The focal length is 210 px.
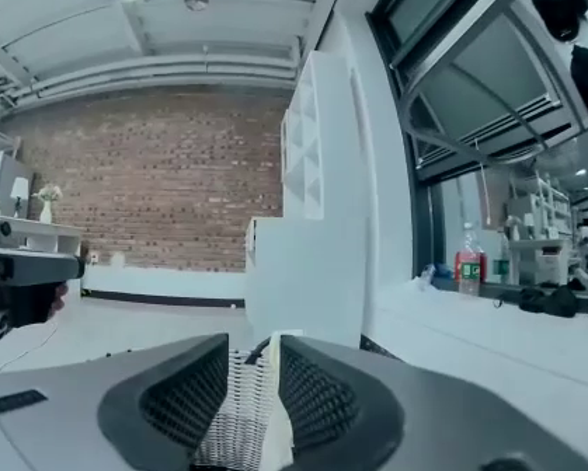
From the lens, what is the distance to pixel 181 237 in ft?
6.305

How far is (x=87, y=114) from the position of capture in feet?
5.319

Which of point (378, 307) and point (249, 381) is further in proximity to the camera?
point (378, 307)

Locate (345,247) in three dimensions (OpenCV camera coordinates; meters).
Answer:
(0.274, 0.063, 1.126)

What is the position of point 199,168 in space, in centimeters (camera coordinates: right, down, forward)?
(-96.2, -70.3, 200.1)

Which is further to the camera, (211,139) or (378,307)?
(211,139)

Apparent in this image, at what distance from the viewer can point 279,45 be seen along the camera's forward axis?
1957 mm

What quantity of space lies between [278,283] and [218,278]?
1.198 metres

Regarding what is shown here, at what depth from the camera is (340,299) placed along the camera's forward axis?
1102 millimetres

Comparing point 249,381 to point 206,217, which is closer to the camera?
point 249,381

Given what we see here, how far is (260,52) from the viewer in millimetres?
2028

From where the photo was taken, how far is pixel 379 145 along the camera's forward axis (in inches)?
47.39

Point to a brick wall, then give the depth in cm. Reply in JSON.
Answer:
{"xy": [159, 202], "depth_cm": 187.1}

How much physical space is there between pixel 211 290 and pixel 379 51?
2.566m

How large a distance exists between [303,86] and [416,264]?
147.4 cm

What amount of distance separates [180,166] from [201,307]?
1.491 metres

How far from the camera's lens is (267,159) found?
2194 millimetres

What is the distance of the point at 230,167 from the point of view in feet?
6.849
